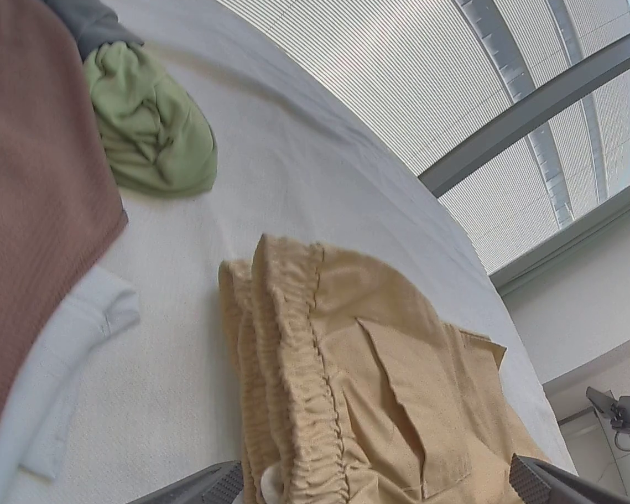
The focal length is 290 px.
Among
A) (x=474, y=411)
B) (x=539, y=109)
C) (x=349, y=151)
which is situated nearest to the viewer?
(x=474, y=411)

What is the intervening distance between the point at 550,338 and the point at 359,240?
1964 millimetres

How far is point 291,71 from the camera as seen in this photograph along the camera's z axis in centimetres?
73.4

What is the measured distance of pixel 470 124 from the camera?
128.2 centimetres

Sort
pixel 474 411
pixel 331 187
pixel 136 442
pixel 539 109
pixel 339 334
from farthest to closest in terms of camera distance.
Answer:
1. pixel 539 109
2. pixel 331 187
3. pixel 474 411
4. pixel 339 334
5. pixel 136 442

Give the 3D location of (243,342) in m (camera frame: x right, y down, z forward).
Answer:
(-0.034, 0.041, 0.129)

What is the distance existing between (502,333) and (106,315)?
0.85 meters

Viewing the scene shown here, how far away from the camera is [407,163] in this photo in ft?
4.66

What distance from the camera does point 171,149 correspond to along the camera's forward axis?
17.6 cm

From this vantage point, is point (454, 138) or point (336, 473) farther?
point (454, 138)

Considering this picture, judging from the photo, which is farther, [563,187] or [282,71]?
[563,187]

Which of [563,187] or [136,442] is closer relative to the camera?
[136,442]

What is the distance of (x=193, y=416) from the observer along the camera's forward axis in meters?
0.11

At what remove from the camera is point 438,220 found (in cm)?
94.8

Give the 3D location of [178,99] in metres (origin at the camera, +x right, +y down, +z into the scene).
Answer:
(-0.094, -0.106, 0.186)

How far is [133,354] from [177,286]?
0.151 ft

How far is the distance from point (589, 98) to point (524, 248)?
1.07 m

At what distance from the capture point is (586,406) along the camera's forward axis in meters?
1.37

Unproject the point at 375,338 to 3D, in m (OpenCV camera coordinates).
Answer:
(0.039, 0.056, 0.178)

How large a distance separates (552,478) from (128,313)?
0.559ft

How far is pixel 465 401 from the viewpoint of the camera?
0.27 meters

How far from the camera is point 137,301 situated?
126 mm

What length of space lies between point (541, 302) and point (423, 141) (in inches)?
54.66
